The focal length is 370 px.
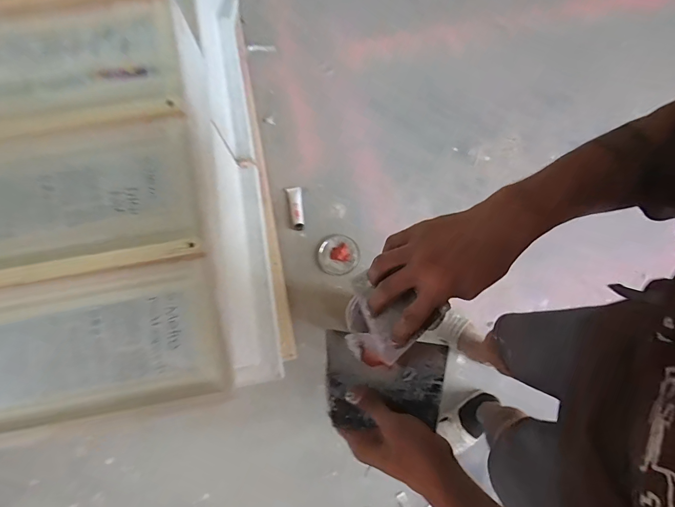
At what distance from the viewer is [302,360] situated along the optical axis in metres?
1.30

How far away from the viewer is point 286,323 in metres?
1.22

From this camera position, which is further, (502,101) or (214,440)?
(502,101)

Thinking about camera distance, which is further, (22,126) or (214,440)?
(214,440)

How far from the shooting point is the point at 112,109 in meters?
0.52

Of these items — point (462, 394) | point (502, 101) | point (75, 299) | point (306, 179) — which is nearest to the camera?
point (75, 299)

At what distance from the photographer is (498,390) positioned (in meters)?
1.20

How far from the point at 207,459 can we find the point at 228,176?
2.926 ft

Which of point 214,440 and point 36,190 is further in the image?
point 214,440

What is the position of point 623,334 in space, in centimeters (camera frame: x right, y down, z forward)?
(39.5, 11.1, 50.0)

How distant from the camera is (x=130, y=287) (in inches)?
19.79

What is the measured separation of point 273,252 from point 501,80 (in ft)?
3.86

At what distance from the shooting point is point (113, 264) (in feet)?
1.65

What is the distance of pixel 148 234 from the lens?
0.51 meters

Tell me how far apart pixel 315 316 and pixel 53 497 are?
0.96 meters

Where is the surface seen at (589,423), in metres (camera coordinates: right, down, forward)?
(0.354, 0.238, 0.514)

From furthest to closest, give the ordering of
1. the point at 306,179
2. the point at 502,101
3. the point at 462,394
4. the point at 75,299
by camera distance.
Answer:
the point at 502,101 → the point at 306,179 → the point at 462,394 → the point at 75,299

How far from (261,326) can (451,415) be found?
686 mm

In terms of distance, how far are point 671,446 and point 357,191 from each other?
1200 millimetres

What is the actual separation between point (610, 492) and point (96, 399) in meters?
0.67

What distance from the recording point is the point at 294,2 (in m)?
1.60

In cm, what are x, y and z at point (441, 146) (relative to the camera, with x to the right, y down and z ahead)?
(41.8, -43.1, 145.8)

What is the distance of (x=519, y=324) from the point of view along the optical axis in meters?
0.72
